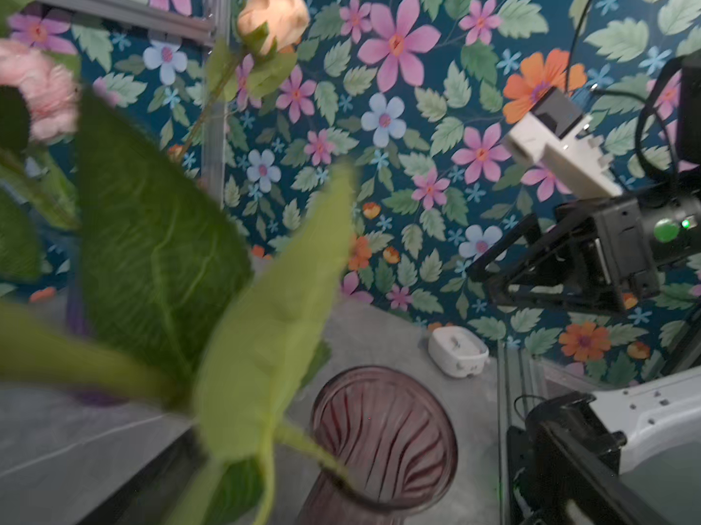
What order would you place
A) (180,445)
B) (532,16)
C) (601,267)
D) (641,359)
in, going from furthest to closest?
(641,359) > (532,16) > (601,267) > (180,445)

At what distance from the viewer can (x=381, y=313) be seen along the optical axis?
2.219 feet

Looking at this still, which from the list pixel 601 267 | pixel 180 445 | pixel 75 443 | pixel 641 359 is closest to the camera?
pixel 180 445

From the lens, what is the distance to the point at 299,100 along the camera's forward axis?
2.185 feet

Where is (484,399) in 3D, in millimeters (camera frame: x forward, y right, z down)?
(536, 226, 215)

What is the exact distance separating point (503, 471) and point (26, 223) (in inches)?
21.05

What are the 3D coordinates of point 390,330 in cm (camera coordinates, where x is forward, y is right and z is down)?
(63.7, 8.0, 12.4)

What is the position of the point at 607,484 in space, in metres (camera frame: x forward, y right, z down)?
(0.064, 0.053, 0.043)

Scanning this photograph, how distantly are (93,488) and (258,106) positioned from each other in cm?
63.2

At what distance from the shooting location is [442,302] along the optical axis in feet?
2.313

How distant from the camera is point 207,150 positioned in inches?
29.93

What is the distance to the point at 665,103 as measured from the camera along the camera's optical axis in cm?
44.2

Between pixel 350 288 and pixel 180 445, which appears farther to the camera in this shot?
pixel 350 288

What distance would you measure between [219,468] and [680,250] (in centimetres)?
29.0

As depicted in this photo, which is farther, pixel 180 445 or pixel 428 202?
pixel 428 202

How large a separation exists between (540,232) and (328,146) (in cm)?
49.0

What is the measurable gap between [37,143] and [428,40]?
52.9 cm

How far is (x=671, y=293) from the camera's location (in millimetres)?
525

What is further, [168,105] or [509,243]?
[168,105]

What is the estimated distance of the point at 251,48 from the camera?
0.936 ft

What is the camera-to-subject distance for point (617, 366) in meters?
0.604

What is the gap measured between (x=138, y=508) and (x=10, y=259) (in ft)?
0.534

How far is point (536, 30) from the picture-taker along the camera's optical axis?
18.63 inches
